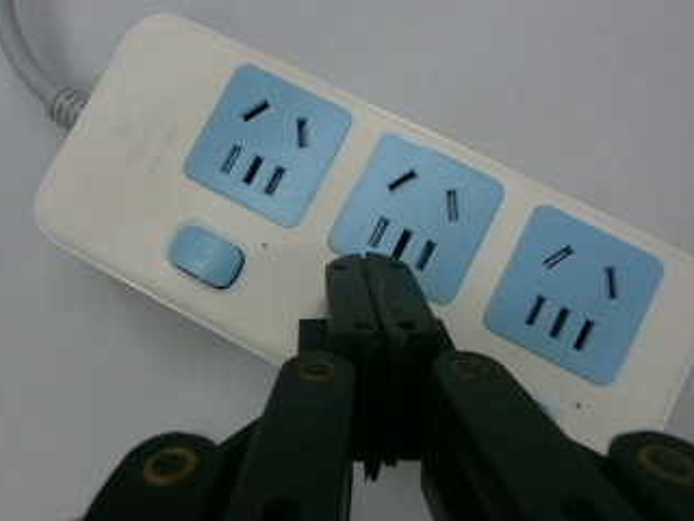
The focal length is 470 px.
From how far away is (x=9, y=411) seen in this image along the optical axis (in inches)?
5.57

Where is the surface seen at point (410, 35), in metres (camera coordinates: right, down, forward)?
(0.021, -0.074, 0.157)

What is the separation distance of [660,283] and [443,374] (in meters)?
0.08

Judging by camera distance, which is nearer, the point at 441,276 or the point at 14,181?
the point at 441,276

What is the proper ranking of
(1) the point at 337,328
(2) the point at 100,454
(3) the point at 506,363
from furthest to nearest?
1. (2) the point at 100,454
2. (3) the point at 506,363
3. (1) the point at 337,328

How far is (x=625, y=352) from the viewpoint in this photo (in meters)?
0.12

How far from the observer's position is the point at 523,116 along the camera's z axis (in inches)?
6.05

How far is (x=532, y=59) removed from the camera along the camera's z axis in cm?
15.6

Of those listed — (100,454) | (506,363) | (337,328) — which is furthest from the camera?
(100,454)

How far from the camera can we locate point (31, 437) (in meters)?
0.14

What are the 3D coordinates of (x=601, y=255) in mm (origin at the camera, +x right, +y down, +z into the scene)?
(62, -1, 117)

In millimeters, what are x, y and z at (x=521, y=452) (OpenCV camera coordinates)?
(20, 22, 55)

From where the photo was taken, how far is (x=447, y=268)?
11.6cm

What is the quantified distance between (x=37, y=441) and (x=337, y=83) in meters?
0.15

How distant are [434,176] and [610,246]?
0.151 ft

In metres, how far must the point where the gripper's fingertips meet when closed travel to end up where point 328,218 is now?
0.02

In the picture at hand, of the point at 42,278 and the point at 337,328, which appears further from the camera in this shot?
the point at 42,278

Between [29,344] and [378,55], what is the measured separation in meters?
0.15

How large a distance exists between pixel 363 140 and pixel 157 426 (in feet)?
0.34

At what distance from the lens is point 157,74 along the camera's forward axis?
0.12 metres

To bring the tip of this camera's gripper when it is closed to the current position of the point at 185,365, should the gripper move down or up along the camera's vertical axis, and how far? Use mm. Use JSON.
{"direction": "down", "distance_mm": 25}

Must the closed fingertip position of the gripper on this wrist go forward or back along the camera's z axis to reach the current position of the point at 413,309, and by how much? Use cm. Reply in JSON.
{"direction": "back", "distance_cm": 3.3}

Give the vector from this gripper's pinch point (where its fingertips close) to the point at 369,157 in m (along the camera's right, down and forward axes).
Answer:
(0.001, -0.034, 0.006)

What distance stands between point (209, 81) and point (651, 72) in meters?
0.14

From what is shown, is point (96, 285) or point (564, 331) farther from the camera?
point (96, 285)

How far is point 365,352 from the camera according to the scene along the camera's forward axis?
7.6cm

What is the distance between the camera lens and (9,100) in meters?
0.15
